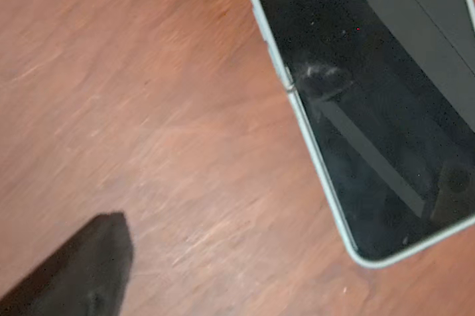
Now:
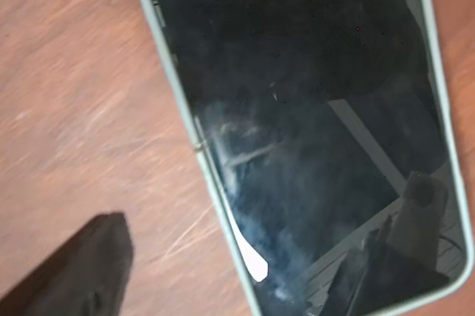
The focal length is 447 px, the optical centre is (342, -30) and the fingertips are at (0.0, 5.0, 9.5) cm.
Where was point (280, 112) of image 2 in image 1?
[351, 55]
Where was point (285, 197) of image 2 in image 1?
[362, 129]
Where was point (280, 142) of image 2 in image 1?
[354, 80]
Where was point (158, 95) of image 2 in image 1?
[252, 56]
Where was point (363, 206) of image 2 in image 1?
[424, 131]
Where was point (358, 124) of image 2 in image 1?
[413, 61]
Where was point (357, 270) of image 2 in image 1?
[425, 190]
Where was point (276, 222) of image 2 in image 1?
[356, 154]
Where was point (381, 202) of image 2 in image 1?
[438, 124]
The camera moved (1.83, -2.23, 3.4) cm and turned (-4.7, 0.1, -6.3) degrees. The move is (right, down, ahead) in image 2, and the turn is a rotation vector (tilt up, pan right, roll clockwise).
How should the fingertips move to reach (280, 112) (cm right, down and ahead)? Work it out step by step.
In image 1: (351, 55)
Lens distortion: small
With the camera's turn undone = (351, 55) rotated by (4.7, -0.1, 6.3) degrees = (343, 18)
Parallax in y = 18 − 112 = -94 px
Pixels from centre = 18 − (-30) = 48 px
Depth = (focal length × move down − pixels from centre × move ahead) / parallax = (447 × (-2.23) − 48 × 3.4) / (-94) = (-996.81 − 163.2) / (-94) = -1160.01 / (-94) = 12.3 cm
Right of the camera ≈ -1.7 cm
Down from the camera ≈ 3.7 cm
From the fingertips = (right, down, depth) − fingertips = (-1.7, 3.7, 12.3) − (0.0, 5.0, 9.5) = (-1.7, -1.3, 2.8) cm
Would closing now pinch that exact spot? no
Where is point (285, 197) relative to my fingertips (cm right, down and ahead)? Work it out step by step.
In image 1: (362, 129)
Lens distortion: small
With the camera's turn undone = (362, 129) rotated by (4.7, -0.1, 6.3) degrees = (346, 90)
Parallax in y = 90 − 197 = -107 px
Pixels from centre = 90 − (-30) = 120 px
Depth = (focal length × move down − pixels from centre × move ahead) / parallax = (447 × (-2.23) − 120 × 3.4) / (-107) = (-996.81 − 408) / (-107) = -1404.81 / (-107) = 13.1 cm
Right of the camera ≈ -1.7 cm
Down from the camera ≈ 6.2 cm
From the fingertips = (right, down, depth) − fingertips = (-1.7, 6.2, 13.1) − (0.0, 5.0, 9.5) = (-1.7, 1.2, 3.6) cm
Would closing now pinch that exact spot? no
